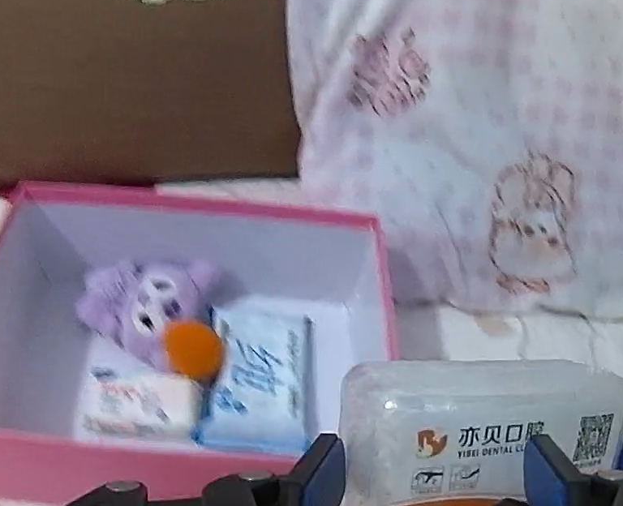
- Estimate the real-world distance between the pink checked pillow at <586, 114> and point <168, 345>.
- approx. 40.7 centimetres
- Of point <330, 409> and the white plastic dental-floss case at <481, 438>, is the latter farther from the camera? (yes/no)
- no
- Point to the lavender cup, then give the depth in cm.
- This image doesn't seem to have a lavender cup in it.
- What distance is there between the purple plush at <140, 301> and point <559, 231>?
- approx. 36.5 centimetres
